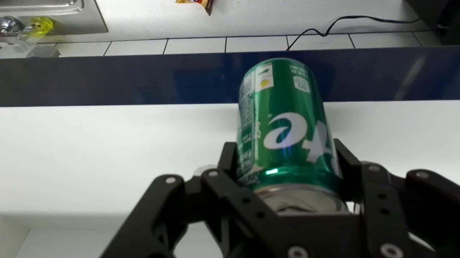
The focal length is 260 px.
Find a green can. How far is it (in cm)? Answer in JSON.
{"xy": [288, 167], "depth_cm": 12.3}
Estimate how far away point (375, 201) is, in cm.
9.1
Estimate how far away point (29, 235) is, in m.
0.470
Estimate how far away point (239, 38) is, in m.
0.894
